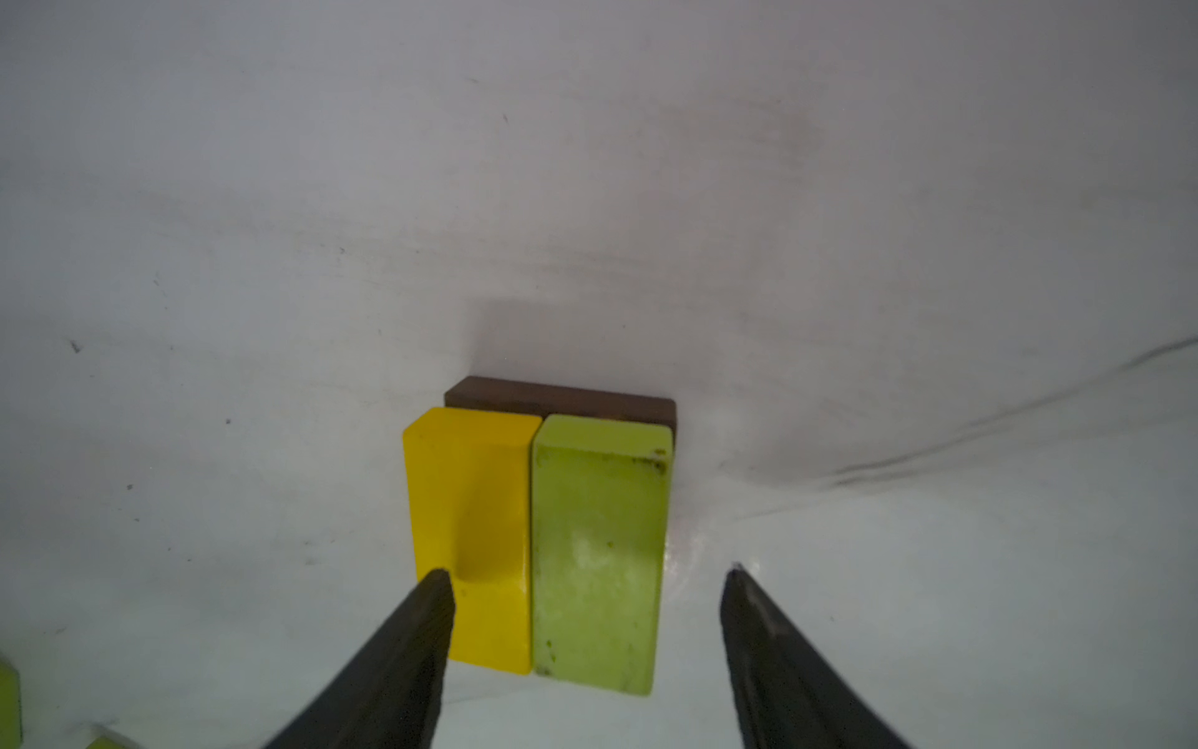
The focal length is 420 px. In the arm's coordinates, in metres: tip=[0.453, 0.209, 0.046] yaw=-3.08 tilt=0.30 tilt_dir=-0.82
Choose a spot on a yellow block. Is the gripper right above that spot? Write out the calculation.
Yellow block: pixel (463, 448)
Spot straight below the gripper: (582, 582)
Offset right in the picture: about -0.028 m
Offset up in the picture: about 0.029 m
Picture right, in the arm's axes = (cos(yaw), sin(yaw)) = (cos(-3.08), sin(-3.08)) = (-0.998, -0.062)
Picture up, in the arm's axes = (-sin(yaw), cos(yaw)) = (0.062, -0.998)
Move = offset right * picture right + offset up * picture up = -0.028 * (-0.998, -0.062) + 0.029 * (0.062, -0.998) = (0.030, -0.027) m
New position = tip + move = (0.453, 0.209) + (0.030, -0.027) = (0.483, 0.182) m
Distance to move = sqrt(0.030^2 + (-0.027)^2) = 0.040 m
Lined up (within 0.02 m)? 0.040 >= 0.02, so no
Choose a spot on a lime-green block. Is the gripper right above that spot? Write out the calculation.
Lime-green block: pixel (601, 464)
Spot straight below the gripper: (582, 582)
Offset right in the picture: about 0.004 m
Offset up in the picture: about 0.029 m
Picture right, in the arm's axes = (cos(yaw), sin(yaw)) = (cos(-3.08), sin(-3.08)) = (-0.998, -0.062)
Picture up, in the arm's axes = (-sin(yaw), cos(yaw)) = (0.062, -0.998)
Move = offset right * picture right + offset up * picture up = 0.004 * (-0.998, -0.062) + 0.029 * (0.062, -0.998) = (-0.002, -0.029) m
New position = tip + move = (0.453, 0.209) + (-0.002, -0.029) = (0.451, 0.180) m
Distance to move = sqrt((-0.002)^2 + (-0.029)^2) = 0.029 m
Lined up (within 0.02 m)? 0.029 >= 0.02, so no
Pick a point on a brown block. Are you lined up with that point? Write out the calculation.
Brown block: pixel (484, 394)
Spot straight below the gripper: (582, 582)
Offset right in the picture: about -0.032 m
Offset up in the picture: about 0.034 m
Picture right, in the arm's axes = (cos(yaw), sin(yaw)) = (cos(-3.08), sin(-3.08)) = (-0.998, -0.062)
Picture up, in the arm's axes = (-sin(yaw), cos(yaw)) = (0.062, -0.998)
Move = offset right * picture right + offset up * picture up = -0.032 * (-0.998, -0.062) + 0.034 * (0.062, -0.998) = (0.034, -0.032) m
New position = tip + move = (0.453, 0.209) + (0.034, -0.032) = (0.487, 0.177) m
Distance to move = sqrt(0.034^2 + (-0.032)^2) = 0.047 m
Lined up (within 0.02 m)? 0.047 >= 0.02, so no
